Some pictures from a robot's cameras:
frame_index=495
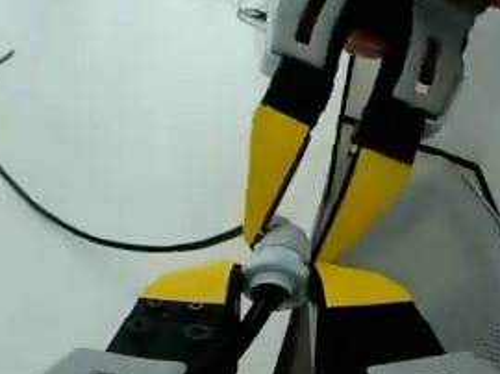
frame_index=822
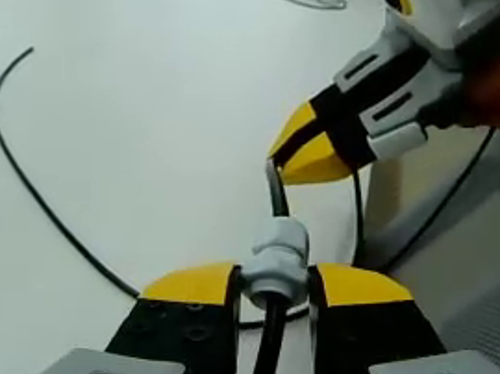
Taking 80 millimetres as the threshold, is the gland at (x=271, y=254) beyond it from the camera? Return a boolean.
true
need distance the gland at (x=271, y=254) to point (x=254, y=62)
About 608 millimetres, straight-line.
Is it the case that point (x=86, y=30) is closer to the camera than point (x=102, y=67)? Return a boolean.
false
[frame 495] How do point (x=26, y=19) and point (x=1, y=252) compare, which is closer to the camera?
I'd say point (x=1, y=252).
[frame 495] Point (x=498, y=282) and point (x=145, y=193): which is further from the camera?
I think point (x=145, y=193).
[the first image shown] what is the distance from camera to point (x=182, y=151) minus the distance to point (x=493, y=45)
Looks like -1467 millimetres.
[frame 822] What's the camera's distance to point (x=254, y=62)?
Looks like 678 millimetres.
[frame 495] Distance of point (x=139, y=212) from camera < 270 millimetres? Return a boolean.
false
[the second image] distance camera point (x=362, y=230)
Roughly 403 millimetres.
